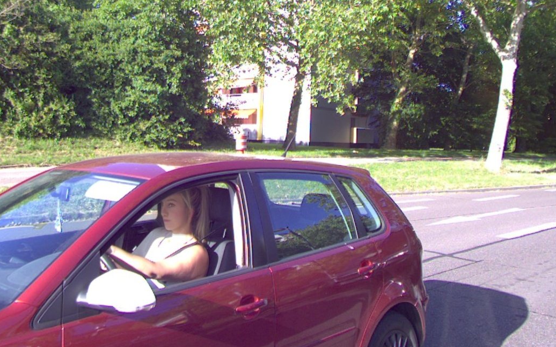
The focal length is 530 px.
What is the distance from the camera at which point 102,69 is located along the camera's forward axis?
21031 mm

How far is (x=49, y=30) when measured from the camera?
72.2ft

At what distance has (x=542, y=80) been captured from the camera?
45120mm

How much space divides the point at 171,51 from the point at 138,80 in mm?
1836

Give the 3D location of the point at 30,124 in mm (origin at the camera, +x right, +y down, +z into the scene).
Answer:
(-9165, -1714, 18625)

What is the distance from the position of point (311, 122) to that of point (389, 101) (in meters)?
6.69

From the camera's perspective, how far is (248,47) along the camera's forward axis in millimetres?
21166

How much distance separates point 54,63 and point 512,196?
16.8m

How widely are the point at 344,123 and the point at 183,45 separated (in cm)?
2871

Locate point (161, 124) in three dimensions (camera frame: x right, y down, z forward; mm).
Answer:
(-4853, -1954, 21527)

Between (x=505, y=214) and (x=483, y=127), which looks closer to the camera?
(x=505, y=214)

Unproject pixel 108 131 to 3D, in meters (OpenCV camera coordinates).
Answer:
(-6.92, -1.62, 20.92)

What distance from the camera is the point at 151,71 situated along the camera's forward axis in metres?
22.0

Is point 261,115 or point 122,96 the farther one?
point 261,115

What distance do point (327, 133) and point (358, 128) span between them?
4447 mm

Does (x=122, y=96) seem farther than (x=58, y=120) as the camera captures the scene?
Yes

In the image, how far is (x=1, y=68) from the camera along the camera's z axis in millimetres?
18656

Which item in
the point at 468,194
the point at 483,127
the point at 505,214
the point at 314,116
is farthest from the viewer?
the point at 314,116

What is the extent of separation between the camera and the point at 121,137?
21.1 metres

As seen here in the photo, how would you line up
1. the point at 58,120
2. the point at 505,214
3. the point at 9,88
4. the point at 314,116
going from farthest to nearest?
the point at 314,116, the point at 58,120, the point at 9,88, the point at 505,214

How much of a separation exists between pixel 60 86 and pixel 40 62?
125cm

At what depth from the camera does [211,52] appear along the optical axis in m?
23.6

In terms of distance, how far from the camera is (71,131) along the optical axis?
20031 mm
